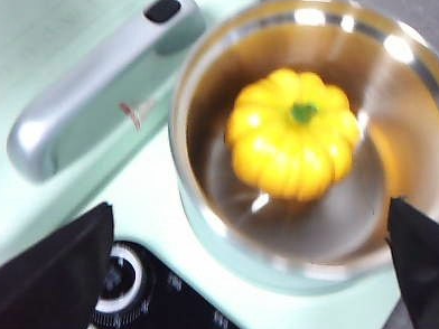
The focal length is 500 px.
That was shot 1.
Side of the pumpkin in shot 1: right.
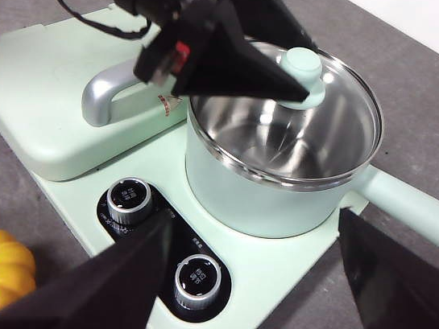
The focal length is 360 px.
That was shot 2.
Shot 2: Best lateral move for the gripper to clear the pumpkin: right.
